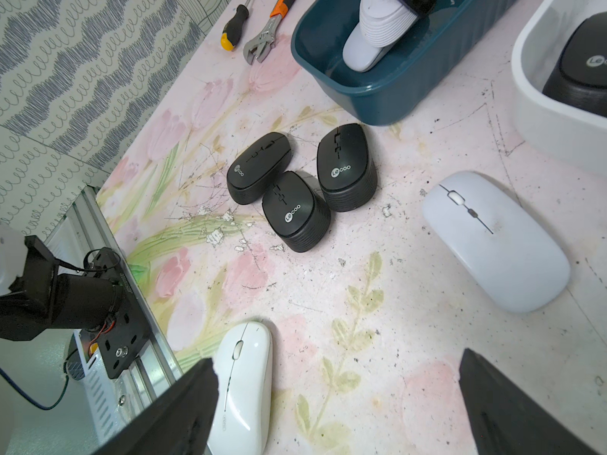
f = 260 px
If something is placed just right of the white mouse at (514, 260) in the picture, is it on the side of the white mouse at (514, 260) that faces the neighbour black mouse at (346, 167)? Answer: no
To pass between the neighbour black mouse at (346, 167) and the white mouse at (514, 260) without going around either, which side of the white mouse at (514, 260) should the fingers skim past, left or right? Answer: left
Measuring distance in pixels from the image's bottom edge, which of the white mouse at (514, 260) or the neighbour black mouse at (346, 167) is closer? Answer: the white mouse
